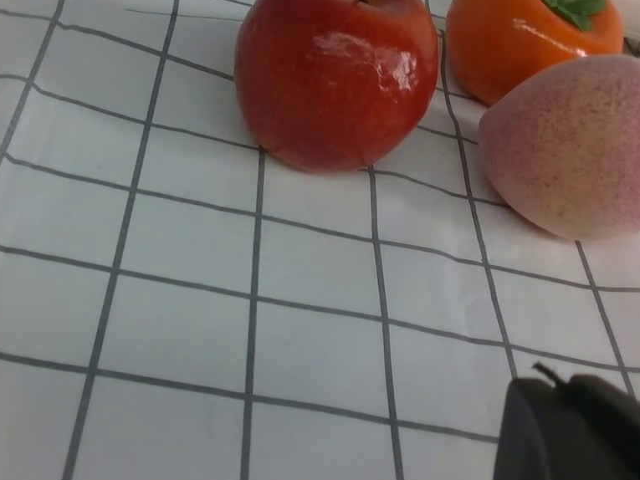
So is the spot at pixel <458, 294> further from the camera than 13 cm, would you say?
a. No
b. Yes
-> b.
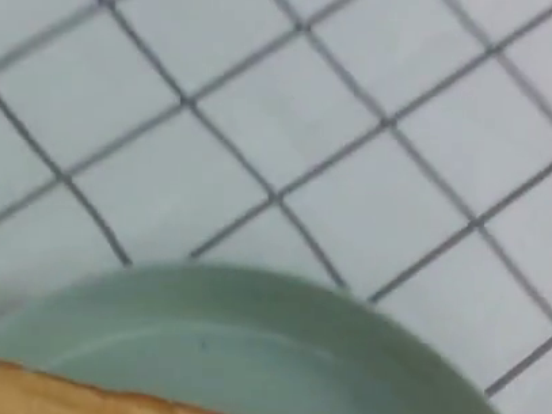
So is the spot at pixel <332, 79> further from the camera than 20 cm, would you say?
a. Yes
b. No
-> a.
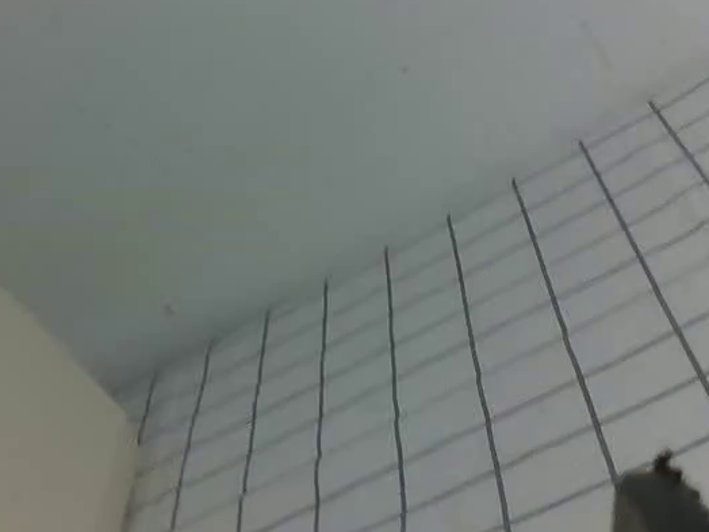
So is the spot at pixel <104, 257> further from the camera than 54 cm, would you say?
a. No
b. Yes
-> b.
